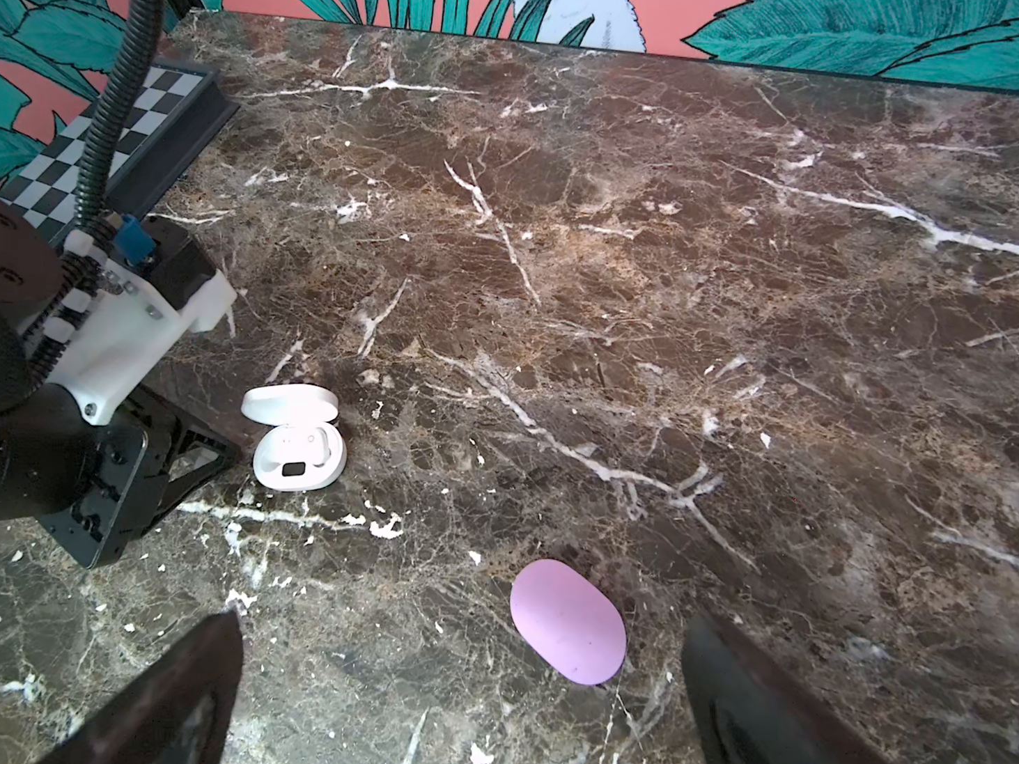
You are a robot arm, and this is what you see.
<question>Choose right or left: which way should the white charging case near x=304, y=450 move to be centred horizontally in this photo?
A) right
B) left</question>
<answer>A</answer>
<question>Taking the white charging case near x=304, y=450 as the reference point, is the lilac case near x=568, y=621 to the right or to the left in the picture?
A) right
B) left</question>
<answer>A</answer>
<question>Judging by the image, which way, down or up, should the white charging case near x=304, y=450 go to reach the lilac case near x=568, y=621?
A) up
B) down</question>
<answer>B</answer>
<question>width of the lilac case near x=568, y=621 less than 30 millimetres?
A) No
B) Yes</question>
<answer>A</answer>
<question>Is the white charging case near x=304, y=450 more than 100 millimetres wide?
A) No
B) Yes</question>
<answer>A</answer>
